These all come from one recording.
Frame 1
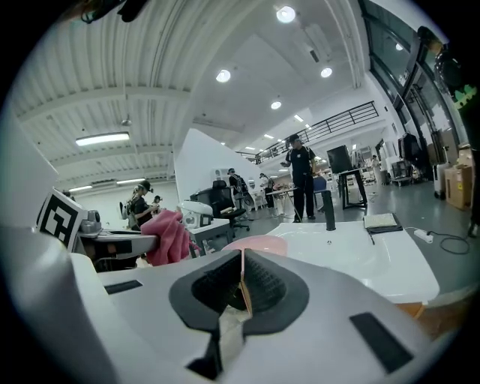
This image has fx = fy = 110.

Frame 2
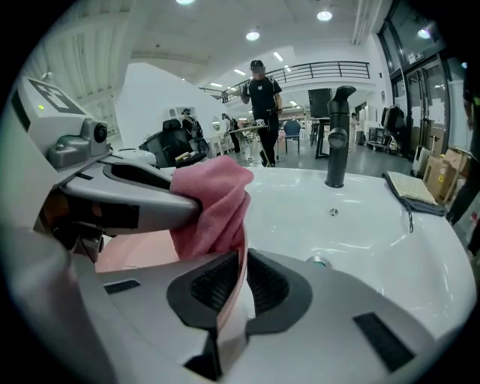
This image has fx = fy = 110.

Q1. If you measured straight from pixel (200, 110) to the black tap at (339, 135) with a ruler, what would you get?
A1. Around 4.28 m.

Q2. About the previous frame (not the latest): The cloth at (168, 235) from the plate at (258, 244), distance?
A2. Around 0.39 m.

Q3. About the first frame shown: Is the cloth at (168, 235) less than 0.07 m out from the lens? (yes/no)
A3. No.

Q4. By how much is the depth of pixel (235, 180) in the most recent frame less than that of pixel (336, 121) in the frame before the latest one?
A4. 3.50 m.

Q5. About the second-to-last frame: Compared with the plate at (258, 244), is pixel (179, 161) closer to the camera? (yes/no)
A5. No.

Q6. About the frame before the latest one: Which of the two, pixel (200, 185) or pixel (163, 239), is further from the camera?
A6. Pixel (200, 185).

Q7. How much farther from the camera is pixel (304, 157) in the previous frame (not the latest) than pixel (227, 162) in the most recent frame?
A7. 1.64 m.

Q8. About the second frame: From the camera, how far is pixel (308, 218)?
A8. Around 0.20 m.

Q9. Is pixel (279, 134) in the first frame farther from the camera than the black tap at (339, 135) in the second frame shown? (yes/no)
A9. Yes.

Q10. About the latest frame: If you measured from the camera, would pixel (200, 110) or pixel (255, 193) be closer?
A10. Pixel (255, 193).

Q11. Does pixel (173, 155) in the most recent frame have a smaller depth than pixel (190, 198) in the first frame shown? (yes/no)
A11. Yes.

